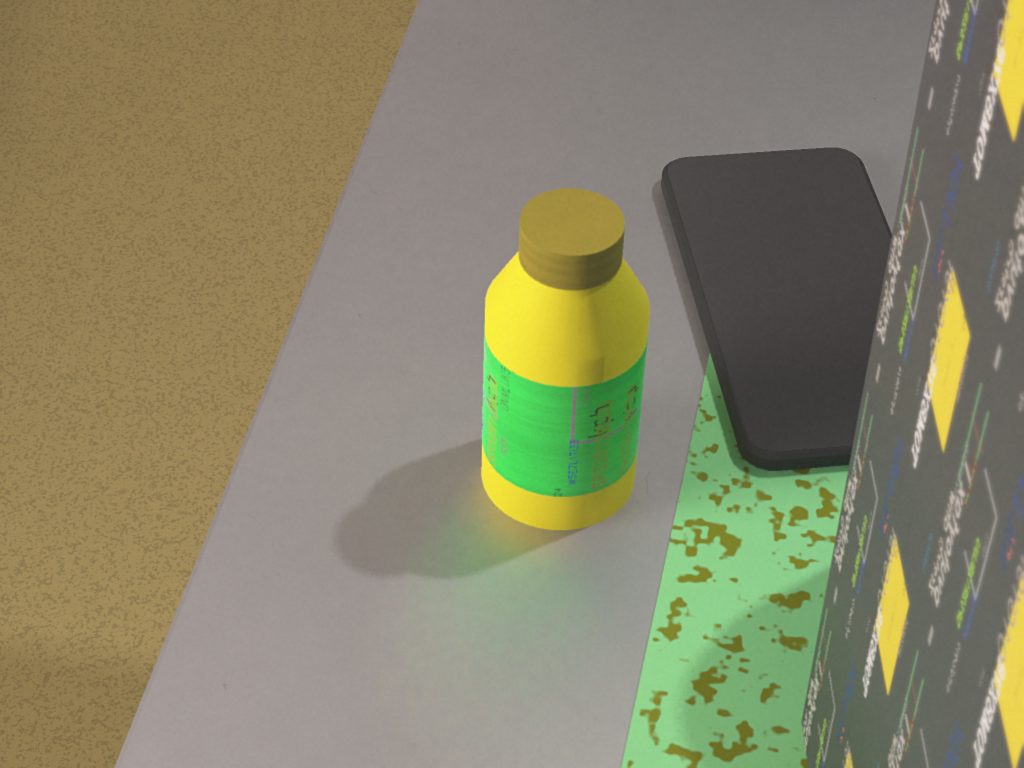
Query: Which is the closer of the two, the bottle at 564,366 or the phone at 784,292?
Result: It's the bottle.
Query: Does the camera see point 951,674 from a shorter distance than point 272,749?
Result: Yep.
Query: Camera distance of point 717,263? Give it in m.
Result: Roughly 0.764 m from the viewpoint.
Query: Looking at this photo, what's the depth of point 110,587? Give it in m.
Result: Depth: 1.837 m.
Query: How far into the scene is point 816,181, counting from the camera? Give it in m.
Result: Roughly 0.798 m from the viewpoint.
